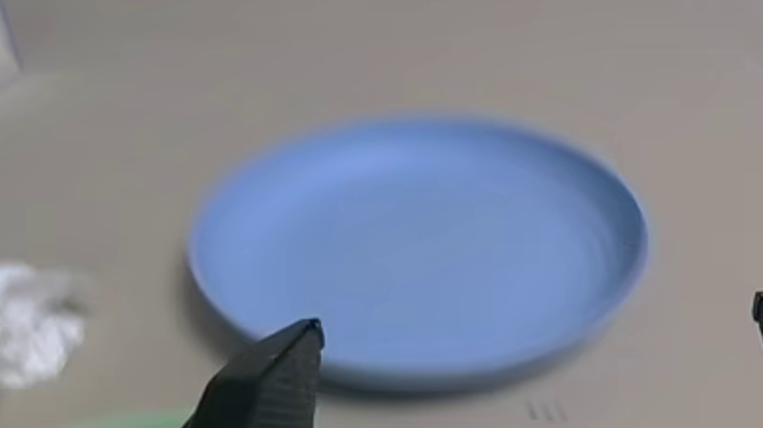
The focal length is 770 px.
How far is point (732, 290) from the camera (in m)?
0.333
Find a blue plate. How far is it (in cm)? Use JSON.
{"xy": [460, 248], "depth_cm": 34.4}
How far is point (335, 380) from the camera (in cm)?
27.9
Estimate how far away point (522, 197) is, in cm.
37.3
